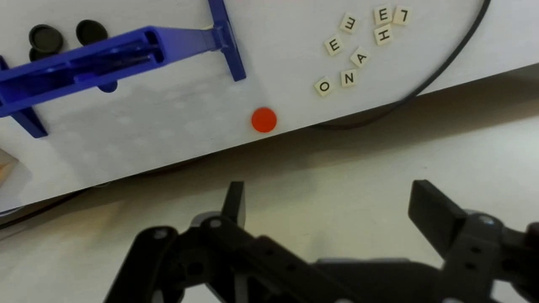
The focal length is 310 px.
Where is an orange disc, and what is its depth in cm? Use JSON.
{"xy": [264, 117], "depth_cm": 38.8}
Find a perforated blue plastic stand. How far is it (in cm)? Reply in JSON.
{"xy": [137, 51], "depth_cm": 13.3}
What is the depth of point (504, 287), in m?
0.21
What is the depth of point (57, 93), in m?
0.14
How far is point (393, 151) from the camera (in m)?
0.43
